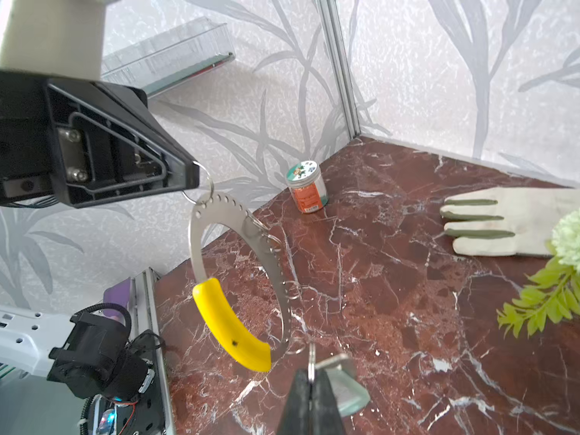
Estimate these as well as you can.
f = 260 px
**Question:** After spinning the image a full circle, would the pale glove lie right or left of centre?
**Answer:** right

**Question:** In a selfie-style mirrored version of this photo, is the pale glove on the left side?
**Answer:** yes

